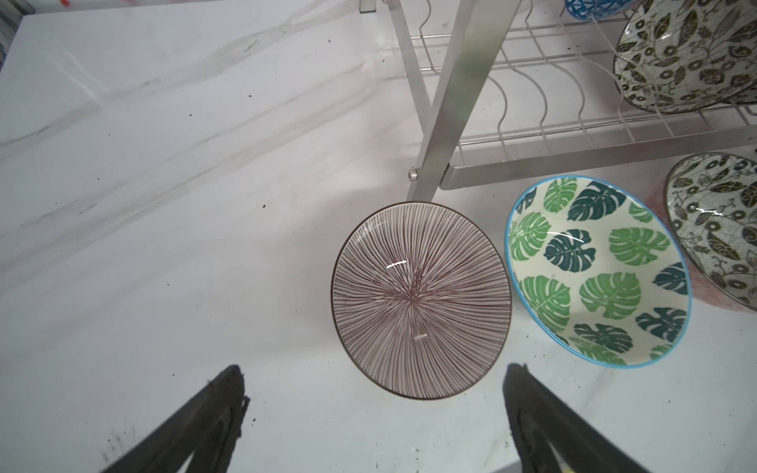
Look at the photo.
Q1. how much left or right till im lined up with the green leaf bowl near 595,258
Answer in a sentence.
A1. The left-right offset of the green leaf bowl near 595,258 with respect to the end effector is 0.186m to the right.

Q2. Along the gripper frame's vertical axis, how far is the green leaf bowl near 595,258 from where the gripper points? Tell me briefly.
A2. Shift 0.031m down.

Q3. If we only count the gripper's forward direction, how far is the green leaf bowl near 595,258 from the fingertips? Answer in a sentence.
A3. The axial distance from the jaws to the green leaf bowl near 595,258 is 0.123m.

